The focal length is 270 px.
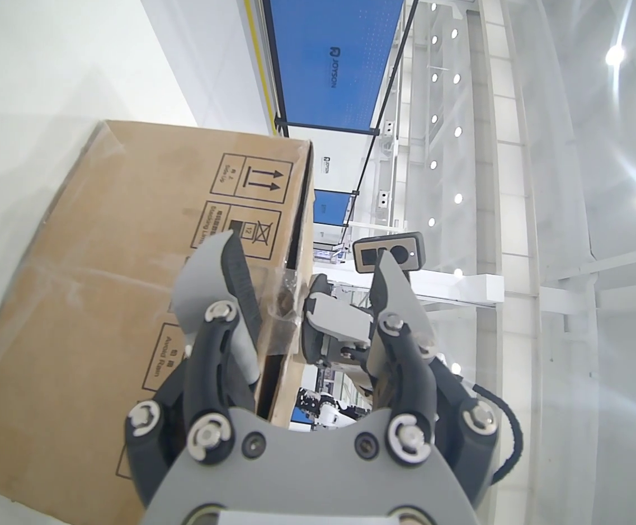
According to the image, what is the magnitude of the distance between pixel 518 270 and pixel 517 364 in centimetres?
232.4

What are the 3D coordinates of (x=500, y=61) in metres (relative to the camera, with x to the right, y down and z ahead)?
(5.060, -5.567, 6.956)

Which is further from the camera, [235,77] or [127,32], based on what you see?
[235,77]

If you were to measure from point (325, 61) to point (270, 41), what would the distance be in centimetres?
46.8

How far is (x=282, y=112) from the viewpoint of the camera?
2.752 m

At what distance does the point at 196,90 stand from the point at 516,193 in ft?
26.318

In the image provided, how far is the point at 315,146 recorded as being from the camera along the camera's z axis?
3242 mm

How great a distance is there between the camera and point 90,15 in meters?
0.158

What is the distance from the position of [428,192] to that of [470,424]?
9.662 metres

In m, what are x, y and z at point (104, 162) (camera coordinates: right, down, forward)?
(-0.151, -0.070, 0.177)

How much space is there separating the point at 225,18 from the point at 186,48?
1.717ft

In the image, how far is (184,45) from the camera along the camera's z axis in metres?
1.116

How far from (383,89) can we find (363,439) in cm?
289.5

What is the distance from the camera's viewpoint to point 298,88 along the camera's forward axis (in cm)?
245.7

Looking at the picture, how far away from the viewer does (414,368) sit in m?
0.074

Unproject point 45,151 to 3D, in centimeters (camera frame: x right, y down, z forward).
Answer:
(-17.0, -6.9, 15.0)

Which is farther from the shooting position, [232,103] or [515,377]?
[515,377]

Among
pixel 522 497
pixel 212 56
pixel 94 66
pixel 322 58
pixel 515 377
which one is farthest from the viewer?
pixel 515 377

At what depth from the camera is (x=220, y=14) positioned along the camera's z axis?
1.357 meters

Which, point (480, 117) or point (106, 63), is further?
point (480, 117)

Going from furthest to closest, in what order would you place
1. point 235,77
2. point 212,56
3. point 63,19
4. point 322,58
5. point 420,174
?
point 420,174 > point 322,58 > point 235,77 > point 212,56 > point 63,19

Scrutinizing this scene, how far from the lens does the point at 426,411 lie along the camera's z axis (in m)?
0.065

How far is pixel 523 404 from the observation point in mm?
6366
